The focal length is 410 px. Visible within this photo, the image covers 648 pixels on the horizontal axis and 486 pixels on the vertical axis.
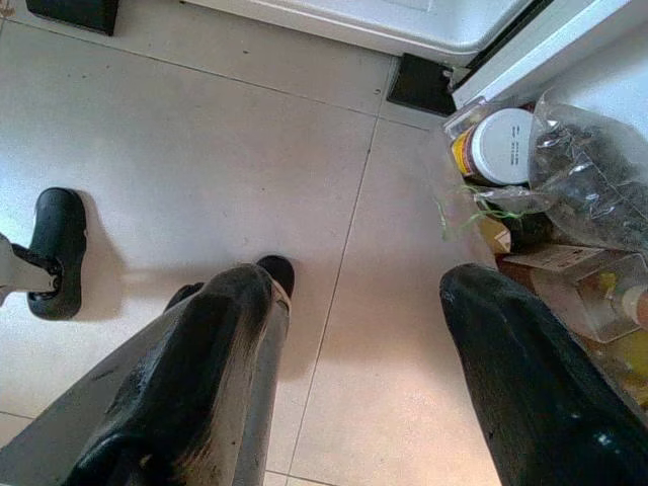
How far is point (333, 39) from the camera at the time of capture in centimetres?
60.6

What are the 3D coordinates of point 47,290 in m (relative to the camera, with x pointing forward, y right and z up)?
(0.571, -0.386, -0.073)

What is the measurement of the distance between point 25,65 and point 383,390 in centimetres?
73.1

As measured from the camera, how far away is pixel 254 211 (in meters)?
0.633

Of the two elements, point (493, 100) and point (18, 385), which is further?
point (18, 385)

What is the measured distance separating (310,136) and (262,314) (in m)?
0.564

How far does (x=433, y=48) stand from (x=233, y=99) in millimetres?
299

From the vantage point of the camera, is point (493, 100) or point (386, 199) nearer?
point (493, 100)

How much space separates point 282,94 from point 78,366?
20.28 inches

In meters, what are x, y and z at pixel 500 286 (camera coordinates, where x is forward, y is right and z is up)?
(0.081, 0.035, -0.010)

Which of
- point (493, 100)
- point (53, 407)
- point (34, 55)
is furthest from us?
point (34, 55)

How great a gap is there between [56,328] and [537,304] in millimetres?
713

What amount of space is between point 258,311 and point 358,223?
22.11 inches

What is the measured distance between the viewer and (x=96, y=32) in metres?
0.602

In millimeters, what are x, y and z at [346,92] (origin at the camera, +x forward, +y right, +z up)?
(619, 35, 220)

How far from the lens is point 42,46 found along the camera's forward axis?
601 mm

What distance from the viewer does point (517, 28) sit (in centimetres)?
38.3

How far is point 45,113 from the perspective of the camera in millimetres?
607

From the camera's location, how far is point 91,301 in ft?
2.037

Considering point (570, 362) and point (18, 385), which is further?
point (18, 385)

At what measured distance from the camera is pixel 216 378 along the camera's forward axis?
63 millimetres

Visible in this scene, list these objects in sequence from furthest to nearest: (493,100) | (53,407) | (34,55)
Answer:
(34,55) > (493,100) > (53,407)

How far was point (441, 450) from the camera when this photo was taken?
0.669 meters
